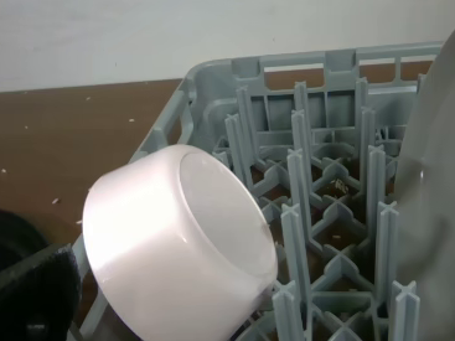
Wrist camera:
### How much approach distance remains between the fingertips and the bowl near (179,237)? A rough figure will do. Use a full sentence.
The axial distance from the jaws to the bowl near (179,237) is 8 centimetres.

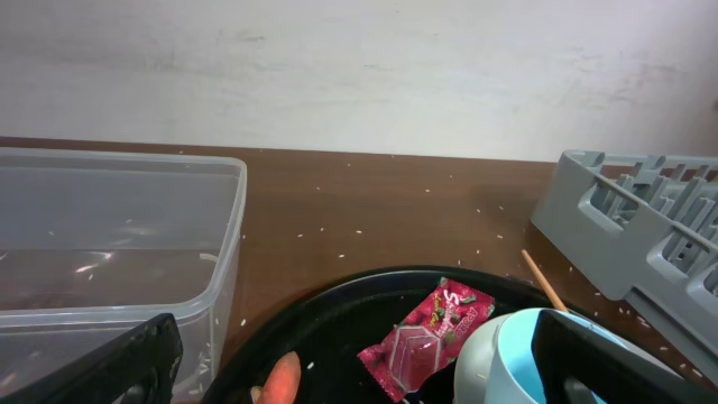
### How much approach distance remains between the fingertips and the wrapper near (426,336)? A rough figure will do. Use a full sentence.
The axial distance from the jaws to the wrapper near (426,336) is 15 centimetres.

